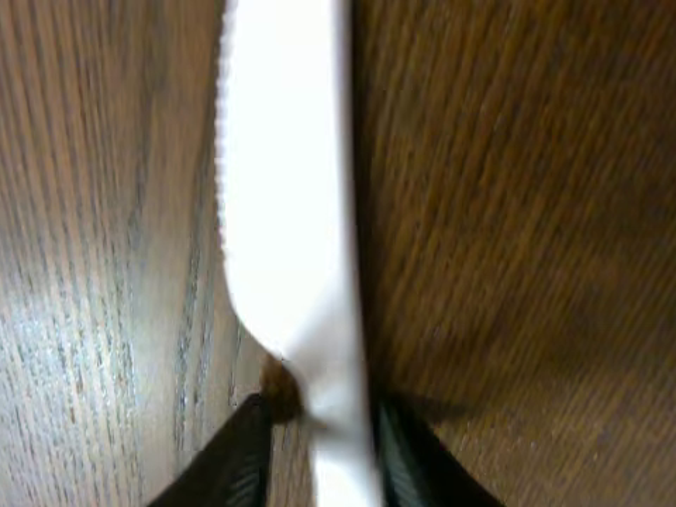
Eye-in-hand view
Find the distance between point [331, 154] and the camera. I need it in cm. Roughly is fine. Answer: 7
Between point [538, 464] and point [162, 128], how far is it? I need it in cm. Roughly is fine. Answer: 10
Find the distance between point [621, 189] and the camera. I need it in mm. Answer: 74
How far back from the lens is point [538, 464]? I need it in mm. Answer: 100
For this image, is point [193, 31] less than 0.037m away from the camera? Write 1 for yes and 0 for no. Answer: 0
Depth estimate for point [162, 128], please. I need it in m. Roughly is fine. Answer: 0.07
